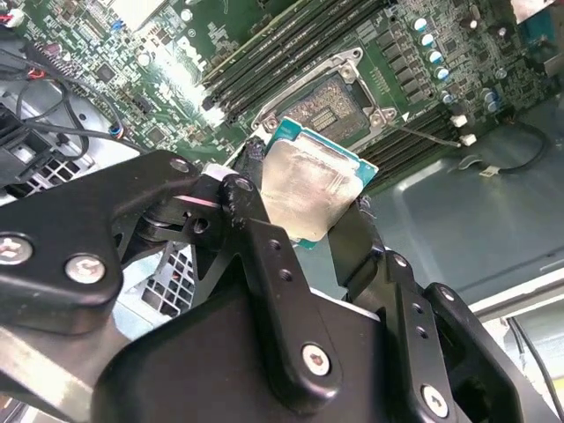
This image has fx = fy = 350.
Do you think the spot at pixel (428, 25) or the spot at pixel (350, 262) is closer to the camera?

The spot at pixel (350, 262)

From the camera, how far is the spot at pixel (359, 268), in meters?

About 0.129 meters

Let me know the depth of the spot at pixel (123, 76). (Unit: meters)

About 0.267 meters

How far does the spot at pixel (33, 138) lie from the point of view of this shot, in meters?

About 0.243 meters

Which is closest to the camera between the spot at pixel (509, 314) and the spot at pixel (137, 154)?

The spot at pixel (509, 314)

What is the true 3D distance from the spot at pixel (33, 138) to the spot at pixel (137, 154), in meters?

About 0.088 meters

What's the distance between the spot at pixel (359, 268) and the spot at pixel (428, 25), in meters?

About 0.204 meters

